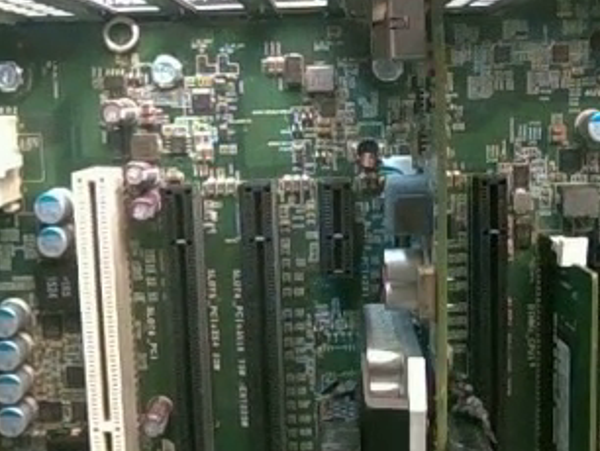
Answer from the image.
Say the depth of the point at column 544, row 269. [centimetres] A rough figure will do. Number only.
21

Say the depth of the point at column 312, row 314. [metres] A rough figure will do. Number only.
0.22

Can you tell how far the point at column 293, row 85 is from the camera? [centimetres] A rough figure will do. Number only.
21

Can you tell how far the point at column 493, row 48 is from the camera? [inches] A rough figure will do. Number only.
8

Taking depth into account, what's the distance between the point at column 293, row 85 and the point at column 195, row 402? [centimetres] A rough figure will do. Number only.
9

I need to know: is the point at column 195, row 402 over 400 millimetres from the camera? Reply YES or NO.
NO

